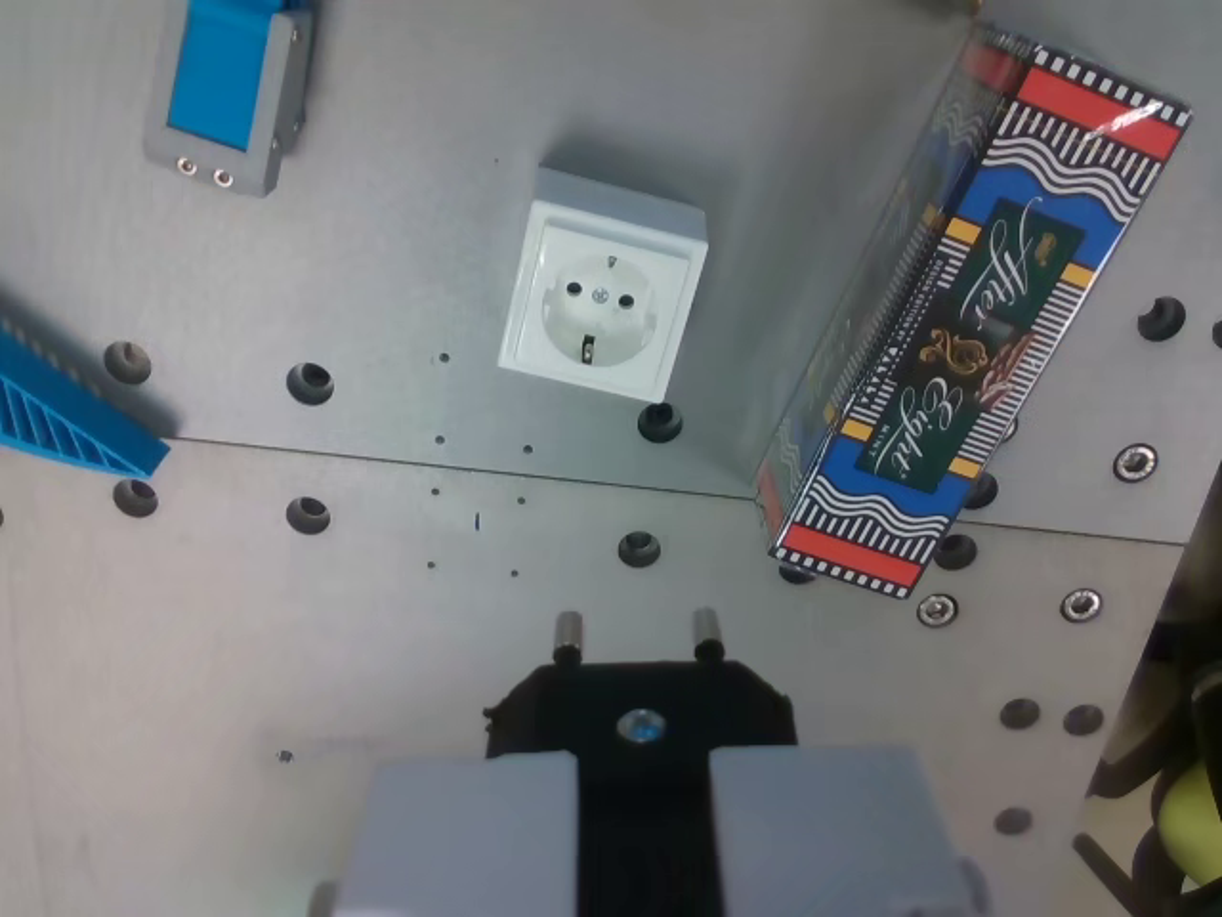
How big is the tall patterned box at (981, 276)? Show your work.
True size ≈ 18.9 cm
Opposite edges: (834, 576), (1087, 62)
Size in the image = √((1087 - 834)² + (576 - 62)²) = 573 px
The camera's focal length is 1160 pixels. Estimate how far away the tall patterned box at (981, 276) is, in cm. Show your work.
Distance from the camera = focal length · true size / size in the image = 1160 · 18.9 / 573 = 38.3 cm
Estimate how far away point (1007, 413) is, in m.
0.40
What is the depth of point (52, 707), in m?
0.53
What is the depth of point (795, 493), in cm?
41.7
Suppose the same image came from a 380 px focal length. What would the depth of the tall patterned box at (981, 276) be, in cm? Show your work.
Distance from the camera = focal length · true size / size in the image = 380 · 18.9 / 573 = 12.5 cm
